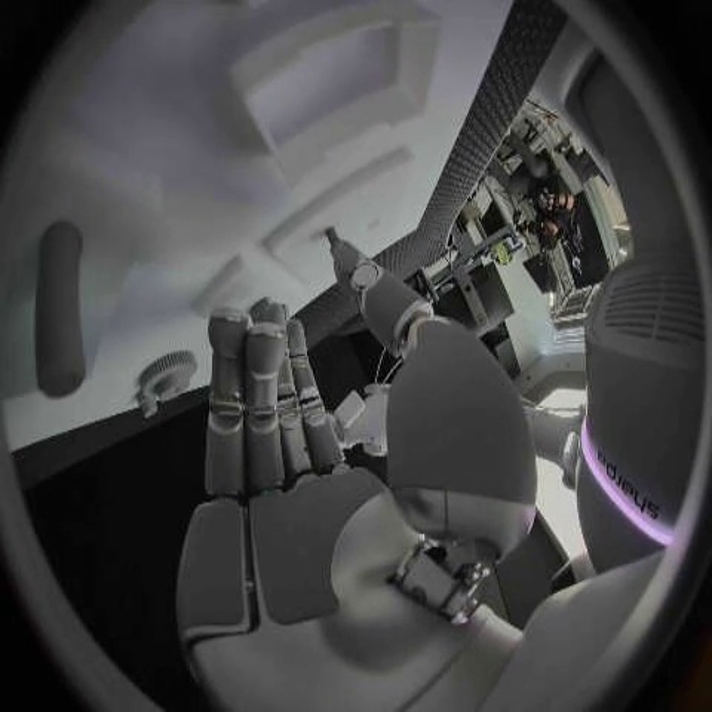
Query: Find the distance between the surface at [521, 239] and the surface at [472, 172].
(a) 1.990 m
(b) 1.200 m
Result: b
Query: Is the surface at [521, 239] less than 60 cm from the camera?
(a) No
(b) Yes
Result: a
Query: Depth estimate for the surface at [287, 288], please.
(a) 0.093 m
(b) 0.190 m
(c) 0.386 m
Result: b
